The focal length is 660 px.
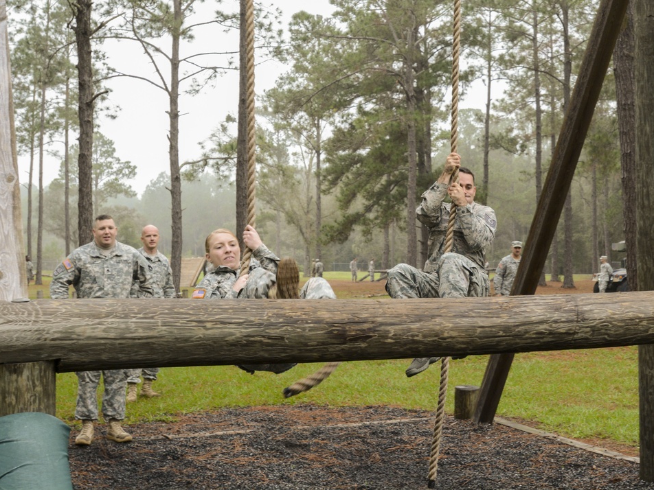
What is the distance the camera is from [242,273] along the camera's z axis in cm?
332

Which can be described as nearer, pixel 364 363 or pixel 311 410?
pixel 311 410

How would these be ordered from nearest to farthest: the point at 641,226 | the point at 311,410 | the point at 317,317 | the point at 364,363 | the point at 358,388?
the point at 317,317
the point at 641,226
the point at 311,410
the point at 358,388
the point at 364,363

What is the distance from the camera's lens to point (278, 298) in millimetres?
3140

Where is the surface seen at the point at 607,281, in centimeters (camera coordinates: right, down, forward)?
(749, 98, 1765)

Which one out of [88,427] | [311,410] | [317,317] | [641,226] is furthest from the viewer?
[311,410]

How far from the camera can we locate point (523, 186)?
62086mm

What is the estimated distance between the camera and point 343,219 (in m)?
23.0

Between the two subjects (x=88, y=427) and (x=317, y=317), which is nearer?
(x=317, y=317)

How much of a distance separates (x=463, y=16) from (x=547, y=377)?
15.3 metres

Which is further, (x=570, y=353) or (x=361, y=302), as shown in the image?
(x=570, y=353)

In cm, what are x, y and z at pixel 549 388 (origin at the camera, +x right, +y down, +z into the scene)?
(304, 196, 906)

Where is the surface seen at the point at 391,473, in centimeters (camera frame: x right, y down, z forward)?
(51, 179, 518)

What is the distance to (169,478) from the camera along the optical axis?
16.3 ft

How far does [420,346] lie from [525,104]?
2883cm

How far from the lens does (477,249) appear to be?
4368 mm

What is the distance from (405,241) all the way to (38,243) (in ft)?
111

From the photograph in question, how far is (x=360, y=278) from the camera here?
46141 mm

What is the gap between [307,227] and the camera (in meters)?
44.0

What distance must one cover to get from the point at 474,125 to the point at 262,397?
74081 mm

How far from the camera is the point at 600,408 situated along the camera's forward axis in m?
7.73

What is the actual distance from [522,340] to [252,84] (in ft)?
5.53

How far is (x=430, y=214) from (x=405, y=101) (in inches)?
744
